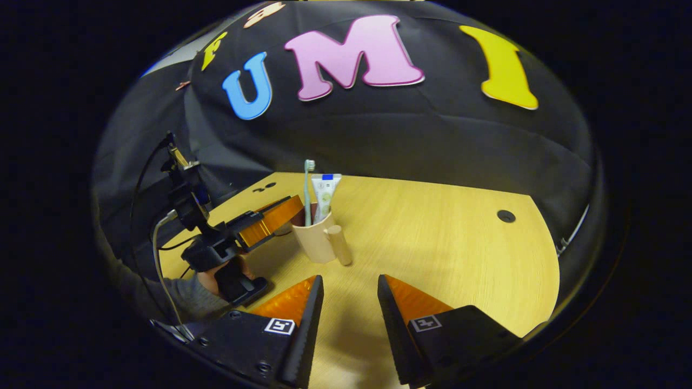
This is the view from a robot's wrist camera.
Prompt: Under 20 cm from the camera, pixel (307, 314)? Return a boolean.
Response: True

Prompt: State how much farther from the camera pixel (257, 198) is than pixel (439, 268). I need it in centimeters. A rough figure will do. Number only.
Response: 40

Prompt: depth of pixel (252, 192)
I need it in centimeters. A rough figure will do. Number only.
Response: 70

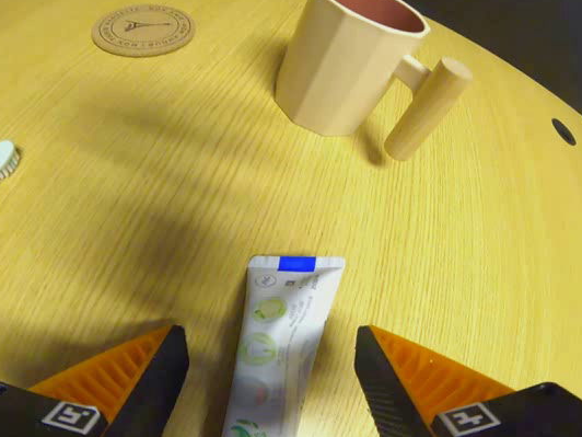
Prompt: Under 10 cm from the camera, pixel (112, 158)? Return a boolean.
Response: False

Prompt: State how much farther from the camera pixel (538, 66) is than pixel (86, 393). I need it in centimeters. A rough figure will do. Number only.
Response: 35

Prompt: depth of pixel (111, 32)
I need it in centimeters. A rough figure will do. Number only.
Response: 23

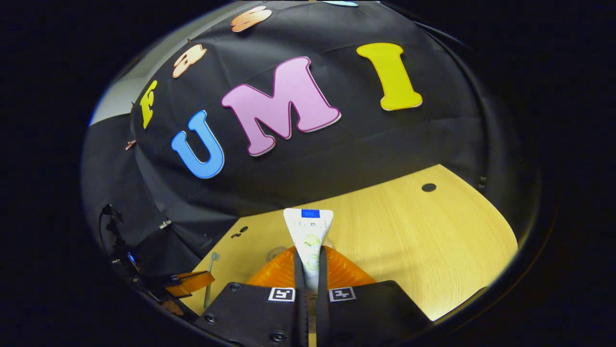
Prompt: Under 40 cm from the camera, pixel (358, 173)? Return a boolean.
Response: False

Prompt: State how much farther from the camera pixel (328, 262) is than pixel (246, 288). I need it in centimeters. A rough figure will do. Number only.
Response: 5

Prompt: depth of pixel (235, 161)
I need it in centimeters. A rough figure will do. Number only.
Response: 58

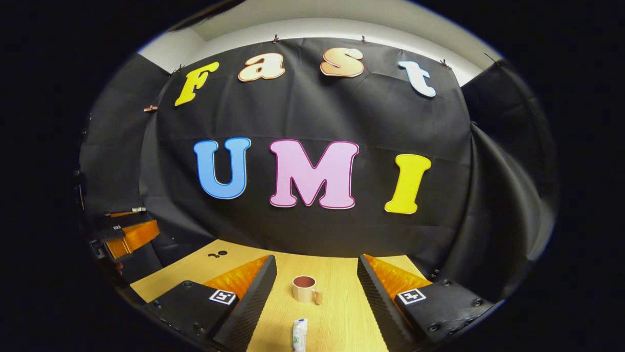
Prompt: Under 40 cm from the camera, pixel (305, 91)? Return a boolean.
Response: False

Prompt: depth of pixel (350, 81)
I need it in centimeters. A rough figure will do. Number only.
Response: 60

